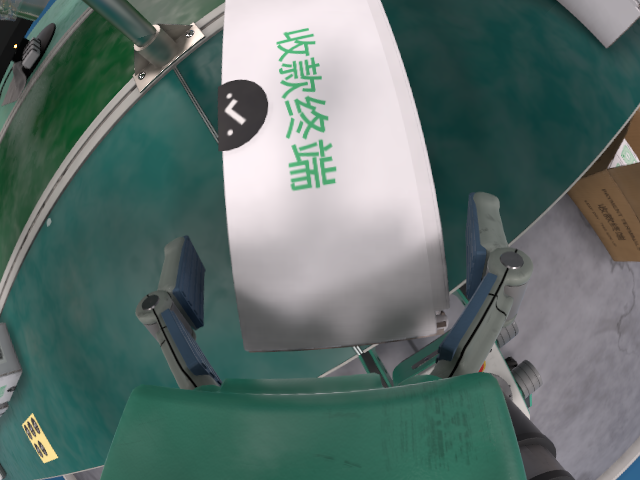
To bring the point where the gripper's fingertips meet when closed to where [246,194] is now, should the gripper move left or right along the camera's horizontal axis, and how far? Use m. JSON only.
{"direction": "left", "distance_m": 0.032}

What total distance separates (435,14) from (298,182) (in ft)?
0.777

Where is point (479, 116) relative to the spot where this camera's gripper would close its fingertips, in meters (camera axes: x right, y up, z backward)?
(0.123, 0.094, -0.064)

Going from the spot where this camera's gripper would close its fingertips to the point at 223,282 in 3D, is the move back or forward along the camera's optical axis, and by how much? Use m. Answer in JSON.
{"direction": "forward", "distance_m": 0.090}

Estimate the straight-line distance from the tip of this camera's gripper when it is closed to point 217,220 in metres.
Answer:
0.125

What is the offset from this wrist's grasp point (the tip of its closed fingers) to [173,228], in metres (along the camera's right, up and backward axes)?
(-0.127, 0.007, -0.100)

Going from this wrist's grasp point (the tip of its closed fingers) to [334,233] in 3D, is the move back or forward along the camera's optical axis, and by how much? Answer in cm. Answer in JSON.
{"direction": "back", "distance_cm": 2.1}

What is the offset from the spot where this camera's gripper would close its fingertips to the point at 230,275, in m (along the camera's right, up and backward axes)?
(-0.071, -0.030, -0.089)

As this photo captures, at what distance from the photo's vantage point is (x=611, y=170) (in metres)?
0.541

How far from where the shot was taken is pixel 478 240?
3.40 inches

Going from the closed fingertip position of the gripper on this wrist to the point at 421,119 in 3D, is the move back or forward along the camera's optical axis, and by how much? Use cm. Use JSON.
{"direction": "forward", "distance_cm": 7.1}

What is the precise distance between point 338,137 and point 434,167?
0.117 metres

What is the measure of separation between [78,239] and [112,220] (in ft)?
0.223

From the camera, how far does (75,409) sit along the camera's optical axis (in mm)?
250

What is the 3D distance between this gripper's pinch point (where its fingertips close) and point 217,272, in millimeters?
126

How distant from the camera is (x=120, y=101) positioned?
0.246 m

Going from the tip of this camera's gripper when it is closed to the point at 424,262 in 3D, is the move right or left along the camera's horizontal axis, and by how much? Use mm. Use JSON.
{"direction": "right", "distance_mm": 36}

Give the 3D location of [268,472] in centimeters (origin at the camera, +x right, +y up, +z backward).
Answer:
(-0.7, -3.3, -3.2)

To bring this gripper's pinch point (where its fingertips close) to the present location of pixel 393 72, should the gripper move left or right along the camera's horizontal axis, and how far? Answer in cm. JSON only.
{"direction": "right", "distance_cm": 2.8}

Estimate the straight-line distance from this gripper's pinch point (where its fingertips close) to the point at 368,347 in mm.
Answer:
112
